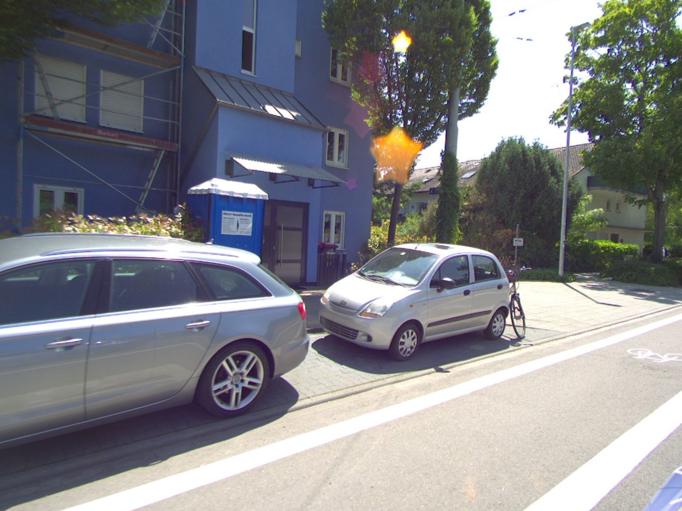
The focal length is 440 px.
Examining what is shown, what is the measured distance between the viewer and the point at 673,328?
9108 millimetres

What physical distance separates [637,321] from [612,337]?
275 cm

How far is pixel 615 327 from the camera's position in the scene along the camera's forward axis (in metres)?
9.19

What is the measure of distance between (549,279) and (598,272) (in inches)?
273

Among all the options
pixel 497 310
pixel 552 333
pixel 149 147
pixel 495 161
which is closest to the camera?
pixel 497 310

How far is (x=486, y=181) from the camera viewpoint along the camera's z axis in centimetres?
2261

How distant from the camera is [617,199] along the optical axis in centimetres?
3757

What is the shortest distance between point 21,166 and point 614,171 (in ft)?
78.7

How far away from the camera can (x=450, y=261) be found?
26.4ft

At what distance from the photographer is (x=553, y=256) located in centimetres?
2189

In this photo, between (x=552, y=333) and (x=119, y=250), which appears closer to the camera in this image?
(x=119, y=250)

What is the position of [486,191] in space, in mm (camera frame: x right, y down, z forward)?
(7435, -3173, 22622)

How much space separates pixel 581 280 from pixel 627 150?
6772 mm

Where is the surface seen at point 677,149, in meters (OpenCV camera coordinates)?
(16.41, -4.99, 21.70)

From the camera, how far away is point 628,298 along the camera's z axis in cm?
1375

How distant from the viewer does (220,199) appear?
7.76 metres

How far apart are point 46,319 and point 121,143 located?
335 inches

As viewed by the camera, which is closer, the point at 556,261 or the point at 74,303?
the point at 74,303

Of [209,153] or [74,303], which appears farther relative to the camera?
[209,153]

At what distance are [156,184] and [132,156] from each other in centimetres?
84

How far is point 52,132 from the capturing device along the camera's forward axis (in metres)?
9.36

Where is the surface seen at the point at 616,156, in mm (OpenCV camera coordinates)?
(12745, -4403, 20558)

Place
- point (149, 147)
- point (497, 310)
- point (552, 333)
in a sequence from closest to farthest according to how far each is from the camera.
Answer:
1. point (497, 310)
2. point (552, 333)
3. point (149, 147)
